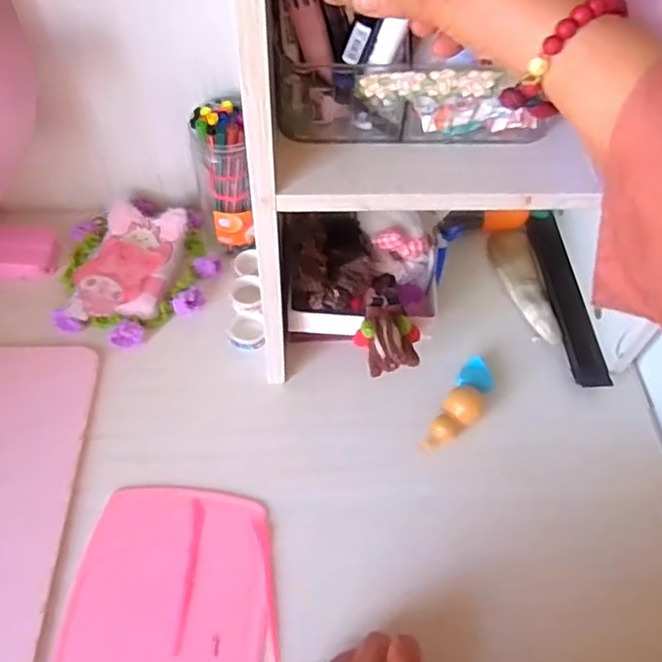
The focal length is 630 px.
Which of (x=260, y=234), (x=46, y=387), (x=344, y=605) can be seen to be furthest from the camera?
(x=46, y=387)

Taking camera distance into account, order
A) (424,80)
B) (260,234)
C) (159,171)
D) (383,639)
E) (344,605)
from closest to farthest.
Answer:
(424,80) < (260,234) < (383,639) < (344,605) < (159,171)

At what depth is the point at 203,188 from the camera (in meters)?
0.589

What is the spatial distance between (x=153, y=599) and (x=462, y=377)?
0.303 meters

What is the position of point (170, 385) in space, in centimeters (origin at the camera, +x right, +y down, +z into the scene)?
(-14.5, 4.7, 57.4)

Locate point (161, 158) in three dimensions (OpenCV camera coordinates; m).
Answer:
(-0.173, -0.176, 0.617)

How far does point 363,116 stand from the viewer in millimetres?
381

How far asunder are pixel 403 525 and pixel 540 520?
105mm

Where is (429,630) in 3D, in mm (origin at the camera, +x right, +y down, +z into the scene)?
(71, 214, 494)

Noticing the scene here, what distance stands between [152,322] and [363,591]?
29.2cm

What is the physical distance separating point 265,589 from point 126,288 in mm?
285

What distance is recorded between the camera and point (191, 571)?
49.6cm

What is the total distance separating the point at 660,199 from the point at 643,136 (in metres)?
0.025

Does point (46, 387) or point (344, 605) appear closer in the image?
point (344, 605)

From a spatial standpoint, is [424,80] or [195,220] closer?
[424,80]

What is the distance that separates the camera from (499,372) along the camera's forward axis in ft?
1.915

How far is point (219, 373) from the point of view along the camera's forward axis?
58.4 centimetres

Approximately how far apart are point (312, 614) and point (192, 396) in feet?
0.658

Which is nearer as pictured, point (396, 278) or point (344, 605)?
point (344, 605)

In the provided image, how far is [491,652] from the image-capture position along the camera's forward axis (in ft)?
1.591

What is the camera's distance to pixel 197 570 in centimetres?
49.7

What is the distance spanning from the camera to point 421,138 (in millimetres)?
398

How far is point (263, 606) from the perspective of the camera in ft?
1.599
